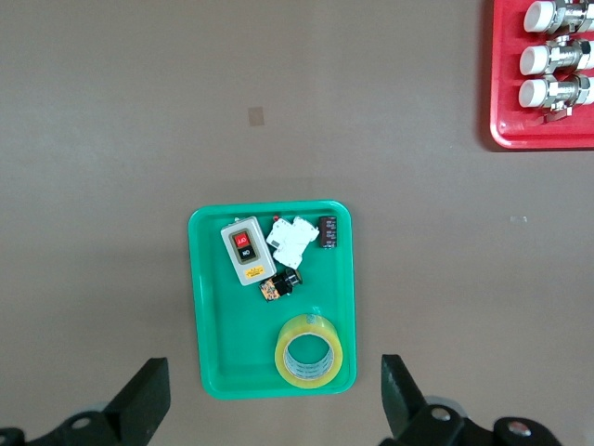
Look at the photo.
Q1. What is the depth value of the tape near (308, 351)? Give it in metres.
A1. Approx. 0.636 metres.

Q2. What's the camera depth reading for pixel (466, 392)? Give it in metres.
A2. Approx. 0.650 metres.

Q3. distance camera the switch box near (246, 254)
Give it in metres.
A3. Approx. 0.562 metres.

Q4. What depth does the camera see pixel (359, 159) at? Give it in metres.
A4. Approx. 0.595 metres.

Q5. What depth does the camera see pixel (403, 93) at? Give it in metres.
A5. Approx. 0.582 metres.

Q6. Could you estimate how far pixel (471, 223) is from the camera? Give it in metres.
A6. Approx. 0.611 metres.

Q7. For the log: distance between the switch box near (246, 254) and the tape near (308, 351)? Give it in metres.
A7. Approx. 0.217 metres.

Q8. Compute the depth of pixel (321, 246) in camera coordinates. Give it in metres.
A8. Approx. 0.592 metres.

